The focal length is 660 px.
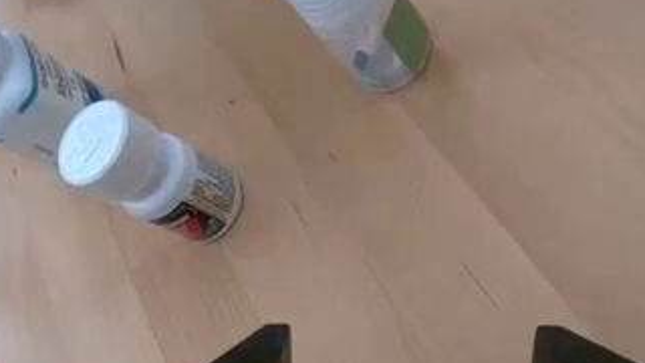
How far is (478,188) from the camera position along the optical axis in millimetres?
228

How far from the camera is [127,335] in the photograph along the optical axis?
0.928ft

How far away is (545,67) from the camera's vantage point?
0.766 ft

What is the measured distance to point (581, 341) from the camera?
9.4 cm

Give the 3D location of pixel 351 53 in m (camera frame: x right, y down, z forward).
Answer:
(0.011, -0.046, 0.241)

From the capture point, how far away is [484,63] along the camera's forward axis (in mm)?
247

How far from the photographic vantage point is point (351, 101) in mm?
271

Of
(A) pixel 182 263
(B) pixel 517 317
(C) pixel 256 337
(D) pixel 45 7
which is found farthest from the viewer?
(D) pixel 45 7

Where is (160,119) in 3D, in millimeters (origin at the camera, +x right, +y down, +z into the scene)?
(-78, -29, 326)

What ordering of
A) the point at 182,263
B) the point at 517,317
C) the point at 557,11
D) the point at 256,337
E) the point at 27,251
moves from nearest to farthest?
1. the point at 256,337
2. the point at 517,317
3. the point at 557,11
4. the point at 182,263
5. the point at 27,251

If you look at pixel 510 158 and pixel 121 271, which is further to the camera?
pixel 121 271

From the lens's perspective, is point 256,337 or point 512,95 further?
point 512,95

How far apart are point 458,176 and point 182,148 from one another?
0.342 ft

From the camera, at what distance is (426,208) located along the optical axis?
0.23m

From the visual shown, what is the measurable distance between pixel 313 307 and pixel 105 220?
5.04 inches

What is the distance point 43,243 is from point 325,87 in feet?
0.55

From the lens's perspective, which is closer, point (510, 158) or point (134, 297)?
point (510, 158)

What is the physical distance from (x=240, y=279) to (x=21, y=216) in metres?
0.15

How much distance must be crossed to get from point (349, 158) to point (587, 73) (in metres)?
0.09

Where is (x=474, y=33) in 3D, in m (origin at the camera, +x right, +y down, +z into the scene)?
(0.059, -0.056, 0.254)

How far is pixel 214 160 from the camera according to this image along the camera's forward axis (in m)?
0.30

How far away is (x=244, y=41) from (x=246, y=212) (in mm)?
89

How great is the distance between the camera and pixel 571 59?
0.751 ft
